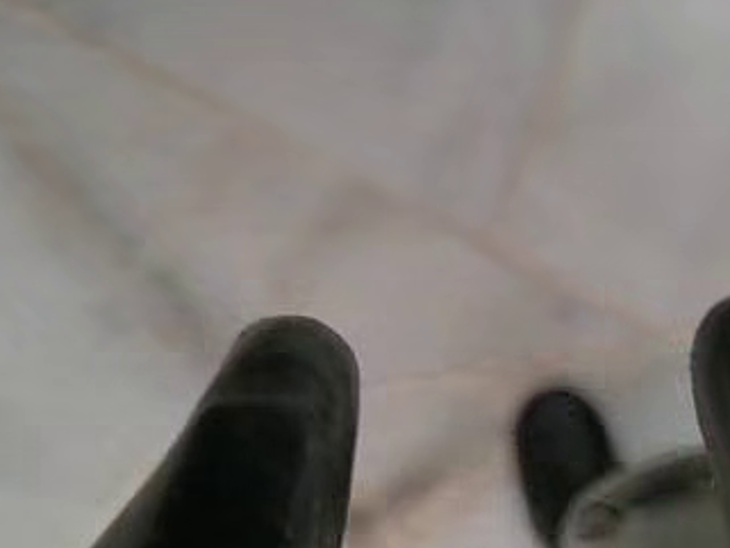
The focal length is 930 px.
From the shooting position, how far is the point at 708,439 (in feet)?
0.333

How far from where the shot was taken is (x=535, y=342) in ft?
2.102

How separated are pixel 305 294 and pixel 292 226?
0.165ft

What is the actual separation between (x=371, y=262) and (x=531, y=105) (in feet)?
0.518

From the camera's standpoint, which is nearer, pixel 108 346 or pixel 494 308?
pixel 494 308

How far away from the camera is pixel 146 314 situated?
27.52 inches

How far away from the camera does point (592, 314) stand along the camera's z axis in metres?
0.633

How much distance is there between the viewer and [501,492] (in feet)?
2.094

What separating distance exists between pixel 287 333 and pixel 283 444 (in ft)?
0.075

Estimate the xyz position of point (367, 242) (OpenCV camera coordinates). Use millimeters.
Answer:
(3, -22, 668)

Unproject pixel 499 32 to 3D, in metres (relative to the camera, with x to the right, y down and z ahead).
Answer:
(0.096, -0.170, 0.655)

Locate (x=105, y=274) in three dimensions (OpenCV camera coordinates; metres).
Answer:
(-0.189, 0.001, 0.709)

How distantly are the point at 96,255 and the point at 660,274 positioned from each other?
1.348ft

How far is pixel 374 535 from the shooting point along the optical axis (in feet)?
2.148

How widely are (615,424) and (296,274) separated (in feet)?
0.820

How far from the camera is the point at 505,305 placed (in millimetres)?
646

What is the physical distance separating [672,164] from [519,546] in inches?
11.29

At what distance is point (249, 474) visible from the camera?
0.069 m

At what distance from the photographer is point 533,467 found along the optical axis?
2.002ft
